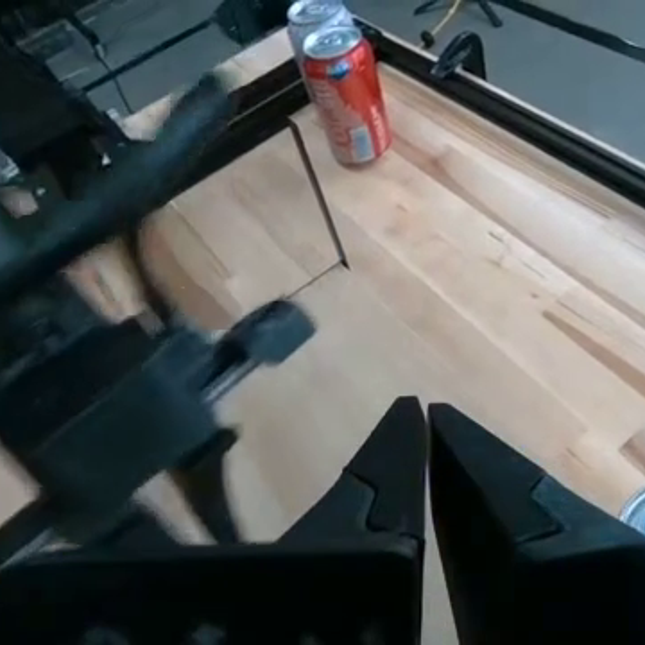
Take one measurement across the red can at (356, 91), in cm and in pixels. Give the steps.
Real span: about 6.2 cm
Edge pixels: (316, 102), (380, 86)
Apparent span = sqrt((380 - 316)^2 + (102 - 86)^2) = 66 px
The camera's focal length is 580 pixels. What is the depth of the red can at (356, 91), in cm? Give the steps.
Depth = focal length * real span / apparent span = 580 * 6.2 / 66 = 54.5 cm
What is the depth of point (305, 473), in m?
0.37
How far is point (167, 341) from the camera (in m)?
0.17
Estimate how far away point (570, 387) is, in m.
0.41
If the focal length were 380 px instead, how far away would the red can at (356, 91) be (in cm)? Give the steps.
Depth = focal length * real span / apparent span = 380 * 6.2 / 66 = 35.7 cm
